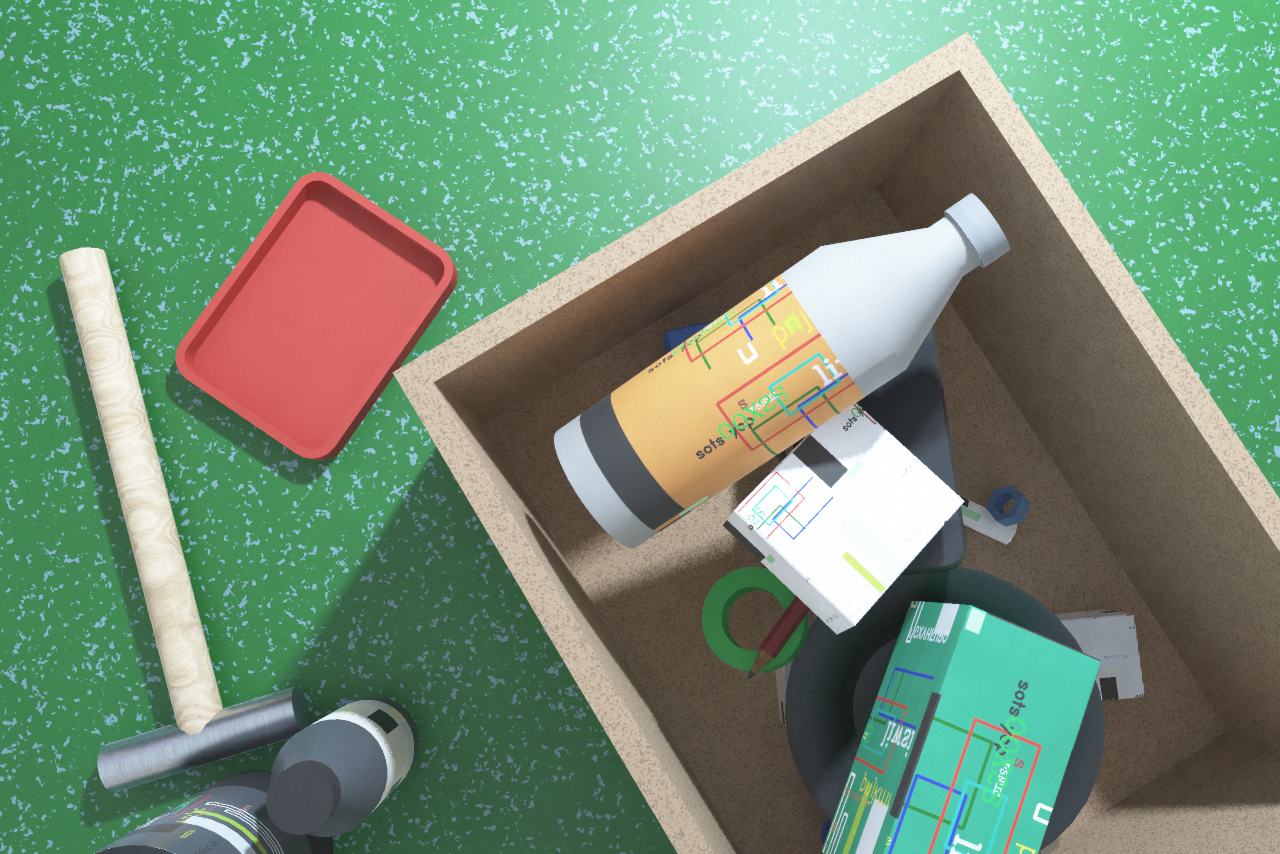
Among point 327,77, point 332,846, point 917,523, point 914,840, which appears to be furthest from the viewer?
point 327,77

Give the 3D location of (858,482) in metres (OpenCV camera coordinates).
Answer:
(0.099, 0.025, 0.491)

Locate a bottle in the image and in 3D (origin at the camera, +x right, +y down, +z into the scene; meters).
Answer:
(342,767), at (-0.139, 0.159, 0.509)

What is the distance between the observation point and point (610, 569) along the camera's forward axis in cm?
63.1

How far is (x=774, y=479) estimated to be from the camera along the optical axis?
487 mm

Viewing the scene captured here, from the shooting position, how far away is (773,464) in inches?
25.14

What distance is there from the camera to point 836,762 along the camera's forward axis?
1.829 feet

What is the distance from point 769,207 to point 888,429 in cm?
12.4

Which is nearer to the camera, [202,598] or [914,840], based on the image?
[914,840]

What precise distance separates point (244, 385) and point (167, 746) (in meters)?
0.21

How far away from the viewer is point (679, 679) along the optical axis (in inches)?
24.61

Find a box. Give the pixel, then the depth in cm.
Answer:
(843, 516), 48.5 cm

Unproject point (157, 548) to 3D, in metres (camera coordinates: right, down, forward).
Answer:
(-0.270, 0.068, 0.609)

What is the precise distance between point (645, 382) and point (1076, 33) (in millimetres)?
394

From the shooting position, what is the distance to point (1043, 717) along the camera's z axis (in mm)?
458

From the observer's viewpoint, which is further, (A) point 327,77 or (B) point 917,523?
(A) point 327,77

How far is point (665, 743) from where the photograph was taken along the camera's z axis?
0.55 meters

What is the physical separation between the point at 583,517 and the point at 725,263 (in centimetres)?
16.7

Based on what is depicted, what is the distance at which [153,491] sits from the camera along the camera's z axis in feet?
2.02
